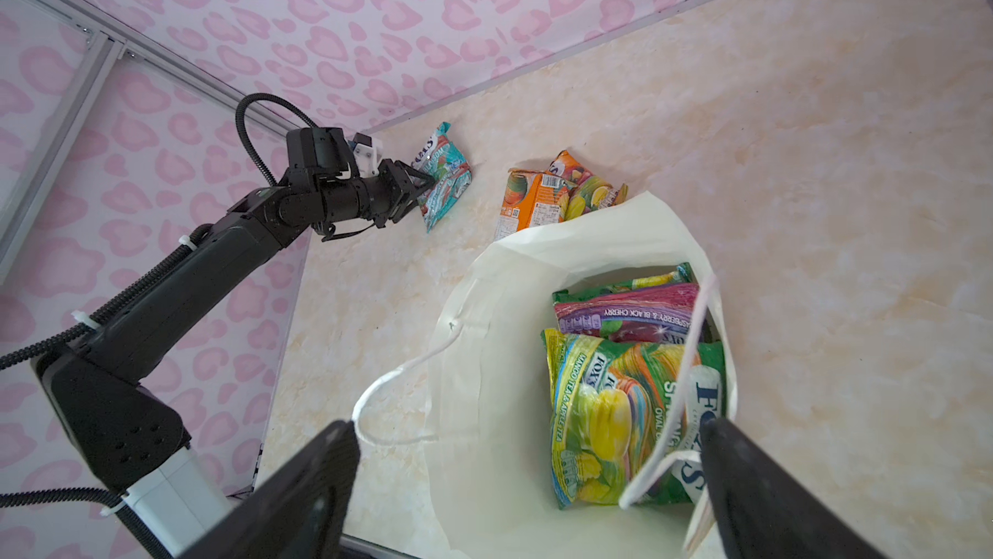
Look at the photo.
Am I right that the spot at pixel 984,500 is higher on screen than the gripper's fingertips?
No.
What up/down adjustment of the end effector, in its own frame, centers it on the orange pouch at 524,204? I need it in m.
Down: 0.12 metres.
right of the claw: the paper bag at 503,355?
No.
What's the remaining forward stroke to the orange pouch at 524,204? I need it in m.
0.43 metres.
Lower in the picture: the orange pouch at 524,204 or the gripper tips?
The gripper tips.
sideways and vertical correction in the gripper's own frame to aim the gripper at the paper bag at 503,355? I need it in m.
Left: 0.02 metres and down: 0.15 metres.
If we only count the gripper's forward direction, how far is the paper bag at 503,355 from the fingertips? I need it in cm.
18 centimetres.
